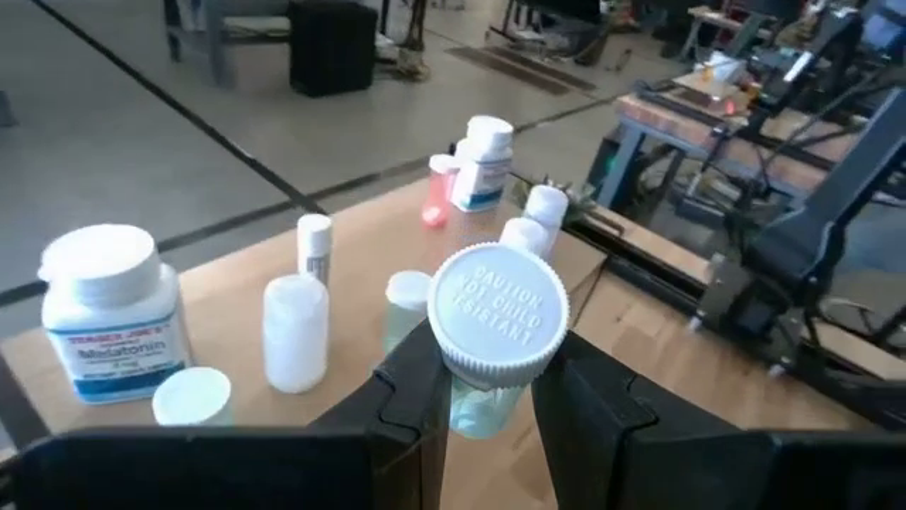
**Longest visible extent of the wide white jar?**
88 millimetres

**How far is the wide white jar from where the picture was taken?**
197 millimetres

